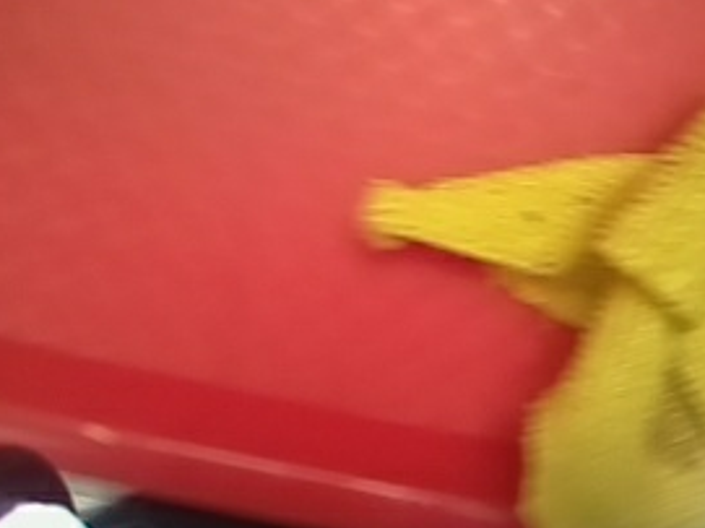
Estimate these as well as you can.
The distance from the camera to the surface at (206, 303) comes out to 16.8 centimeters.
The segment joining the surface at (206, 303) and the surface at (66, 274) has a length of 2.8 centimeters.
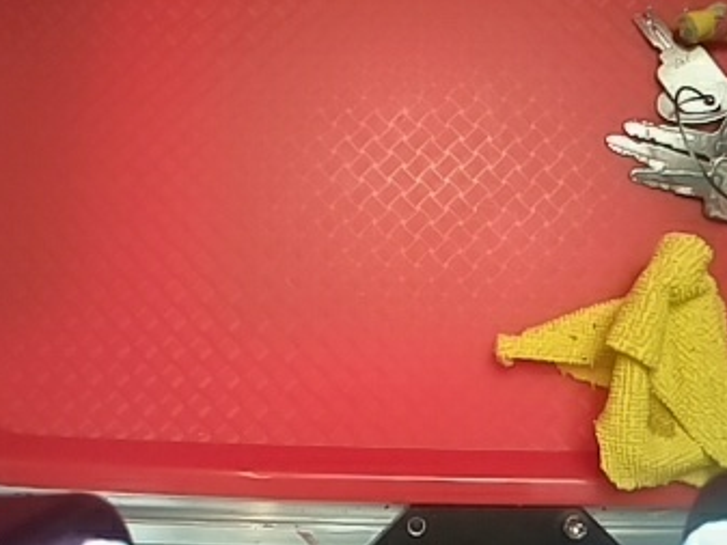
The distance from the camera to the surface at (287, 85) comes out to 29.5 centimeters.
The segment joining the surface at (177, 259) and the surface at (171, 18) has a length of 10.3 centimeters.
